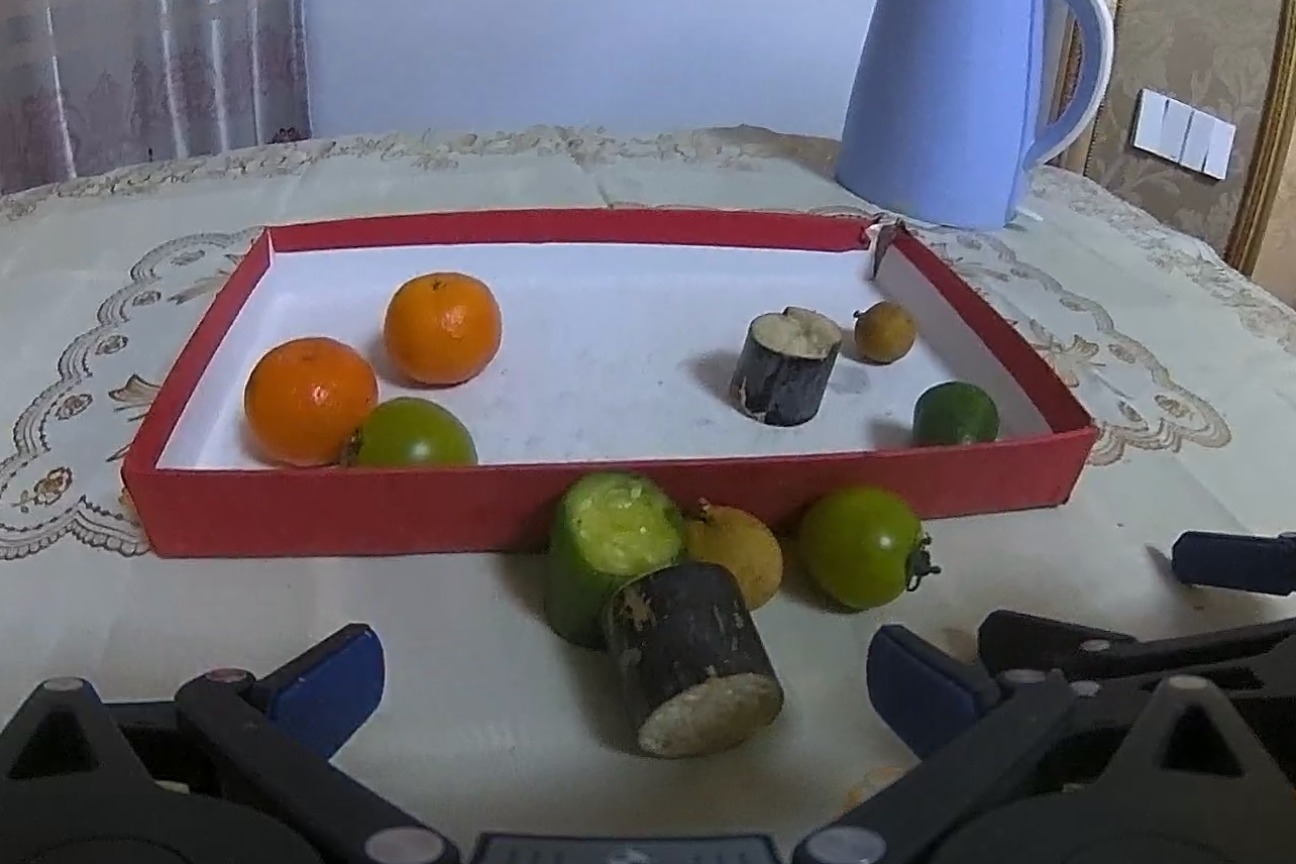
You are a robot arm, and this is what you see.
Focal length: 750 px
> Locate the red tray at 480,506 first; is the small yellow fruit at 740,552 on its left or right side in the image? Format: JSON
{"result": "right"}
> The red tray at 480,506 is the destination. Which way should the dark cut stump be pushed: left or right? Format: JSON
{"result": "left"}
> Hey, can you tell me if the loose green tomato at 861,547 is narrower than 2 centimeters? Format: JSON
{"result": false}
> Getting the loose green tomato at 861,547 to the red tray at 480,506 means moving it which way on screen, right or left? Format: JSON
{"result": "left"}
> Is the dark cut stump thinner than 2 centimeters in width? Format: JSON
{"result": false}
